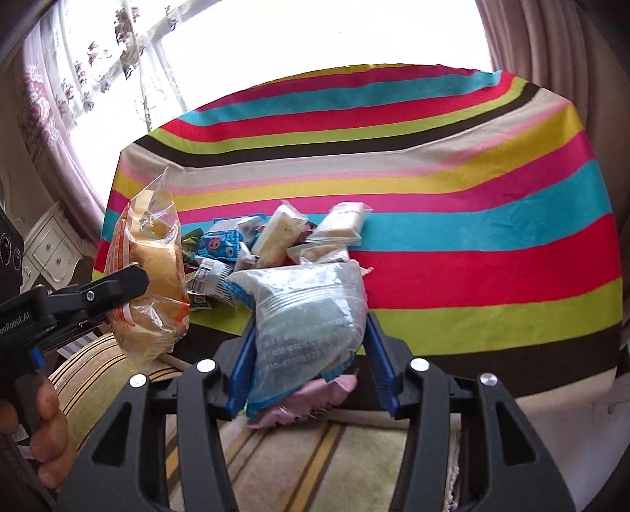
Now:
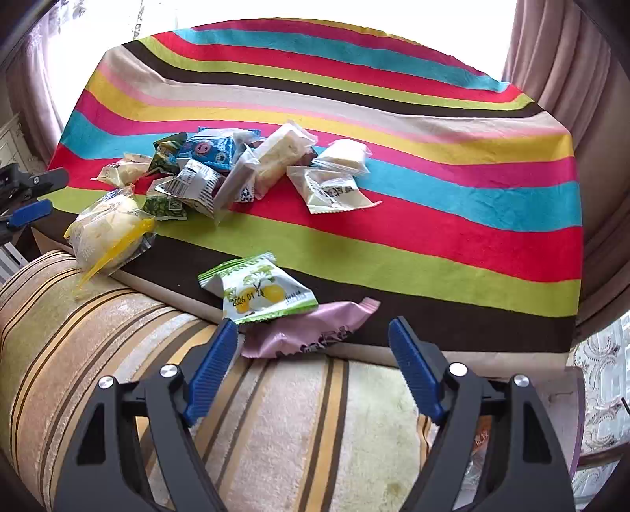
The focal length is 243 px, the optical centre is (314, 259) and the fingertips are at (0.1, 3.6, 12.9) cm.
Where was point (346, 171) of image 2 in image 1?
[339, 242]
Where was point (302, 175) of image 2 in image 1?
[299, 256]
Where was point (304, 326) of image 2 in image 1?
[295, 402]
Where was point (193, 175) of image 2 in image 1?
[207, 273]
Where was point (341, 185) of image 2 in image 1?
[334, 259]
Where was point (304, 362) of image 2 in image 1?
[299, 430]
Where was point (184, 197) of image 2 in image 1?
[203, 294]
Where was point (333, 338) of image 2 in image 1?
[322, 411]
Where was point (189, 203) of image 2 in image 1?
[209, 296]
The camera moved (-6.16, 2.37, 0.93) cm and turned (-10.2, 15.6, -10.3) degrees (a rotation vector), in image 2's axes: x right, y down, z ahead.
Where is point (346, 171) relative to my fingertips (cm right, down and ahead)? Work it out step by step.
Same point in image 1: (339, 242)
Lens distortion: small
With the camera's turn undone = (339, 242) rotated by (10.2, -15.6, 10.3) degrees = (279, 196)
Disparity in x = 279 - 346 = -67 px
Pixels from centre = 279 - 314 = -35 px
Depth = (focal length * move right - pixels from centre * move ahead) / disparity = (243 * (-6.16) - (-35) * 0.93) / (-67) = (-1496.88 - (-32.55)) / (-67) = -1464.33 / (-67) = 21.9 cm
Right of the camera: about 3.0 cm
Down from the camera: about -8.4 cm
Offset = (right, down, depth) - fingertips = (3.0, -8.4, 21.9) - (0.1, 3.6, 12.9) = (2.9, -12.0, 9.0) cm
Between the fingers? no
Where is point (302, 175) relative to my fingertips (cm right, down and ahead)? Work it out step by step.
Same point in image 1: (299, 256)
Lens distortion: small
With the camera's turn undone = (299, 256) rotated by (10.2, -15.6, 10.3) degrees = (234, 202)
Disparity in x = 234 - 302 = -68 px
Pixels from centre = 234 - 314 = -80 px
Depth = (focal length * move right - pixels from centre * move ahead) / disparity = (243 * (-6.16) - (-80) * 0.93) / (-68) = (-1496.88 - (-74.4)) / (-68) = -1422.48 / (-68) = 20.9 cm
Right of the camera: about -1.0 cm
Down from the camera: about -7.5 cm
Offset = (right, down, depth) - fingertips = (-1.0, -7.5, 20.9) - (0.1, 3.6, 12.9) = (-1.1, -11.1, 8.0) cm
Between the fingers? no
